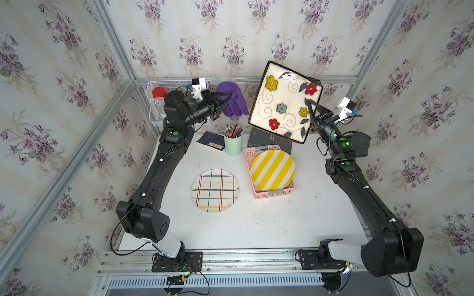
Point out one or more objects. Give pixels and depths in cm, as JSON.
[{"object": "round yellow striped plate", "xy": [270, 170], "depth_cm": 98.7}, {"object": "coloured pencils bundle", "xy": [230, 131], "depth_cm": 105.7}, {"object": "pink perforated plastic basket", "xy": [250, 152], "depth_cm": 105.9}]
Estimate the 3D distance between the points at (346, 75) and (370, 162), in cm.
47.5
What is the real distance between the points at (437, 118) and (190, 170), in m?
1.095
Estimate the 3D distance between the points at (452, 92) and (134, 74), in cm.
129.3
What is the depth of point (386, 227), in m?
0.413
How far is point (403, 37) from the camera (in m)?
0.733
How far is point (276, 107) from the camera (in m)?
0.581
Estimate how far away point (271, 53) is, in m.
0.897
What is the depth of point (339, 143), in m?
0.542
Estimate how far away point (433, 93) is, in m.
0.631
